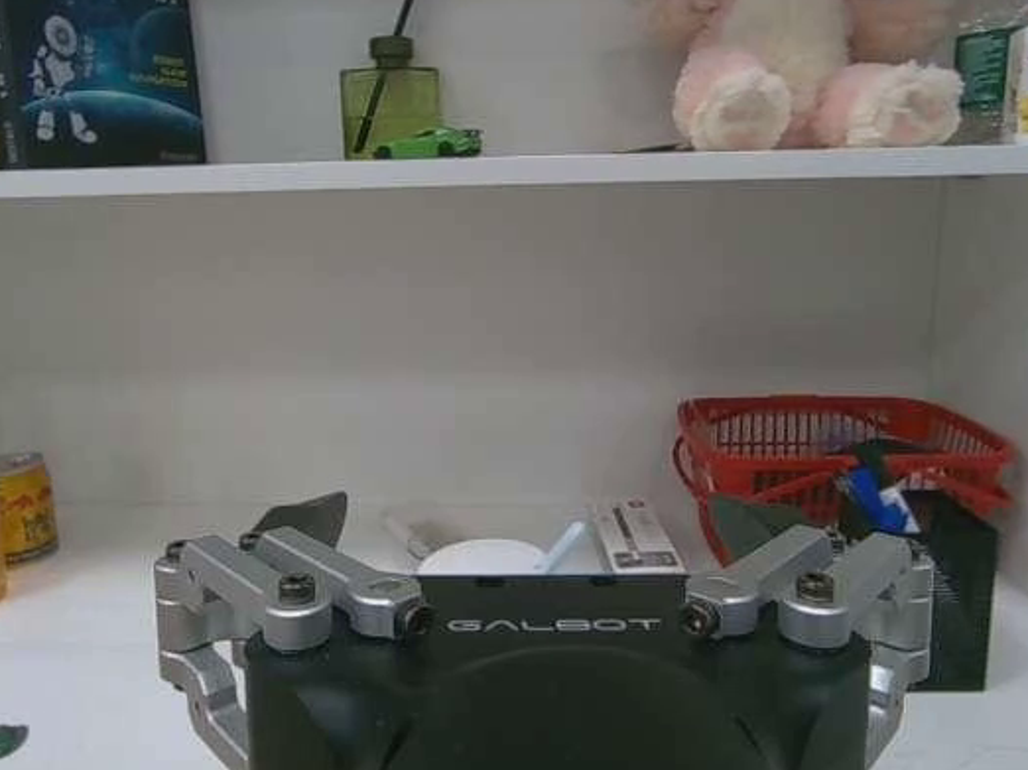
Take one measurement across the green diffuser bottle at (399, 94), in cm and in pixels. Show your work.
Physical size ≈ 9.0 cm
Edges: (341, 99), (439, 92)
Size in pixels = sqrt((439 - 341)^2 + (99 - 92)^2) = 98 px
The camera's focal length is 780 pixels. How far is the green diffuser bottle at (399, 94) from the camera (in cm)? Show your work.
Depth = focal length * physical size / size in pixels = 780 * 9.0 / 98 = 71.6 cm
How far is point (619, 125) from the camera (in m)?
0.733
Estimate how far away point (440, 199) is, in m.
0.753
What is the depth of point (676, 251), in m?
0.750
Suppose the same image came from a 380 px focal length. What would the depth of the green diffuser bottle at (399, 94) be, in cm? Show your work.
Depth = focal length * physical size / size in pixels = 380 * 9.0 / 98 = 34.9 cm
